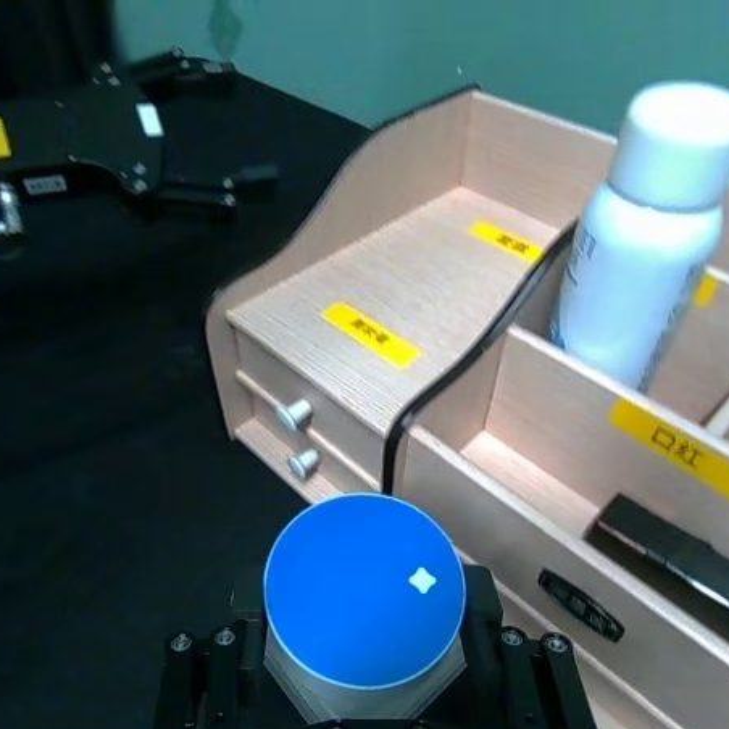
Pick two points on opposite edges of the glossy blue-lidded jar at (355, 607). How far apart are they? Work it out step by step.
True size: about 4.6 cm
Opposite edges: (265, 610), (465, 605)
Apparent size = sqrt((465 - 265)^2 + (610 - 605)^2) = 200 px
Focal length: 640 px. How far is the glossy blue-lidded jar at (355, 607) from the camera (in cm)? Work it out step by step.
Distance from the camera = focal length * true size / apparent size = 640 * 4.6 / 200 = 14.7 cm
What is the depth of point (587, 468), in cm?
25.1
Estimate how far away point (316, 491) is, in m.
0.315
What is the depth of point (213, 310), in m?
0.286
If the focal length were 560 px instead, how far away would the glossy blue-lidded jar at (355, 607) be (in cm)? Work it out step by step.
Distance from the camera = focal length * true size / apparent size = 560 * 4.6 / 200 = 12.9 cm
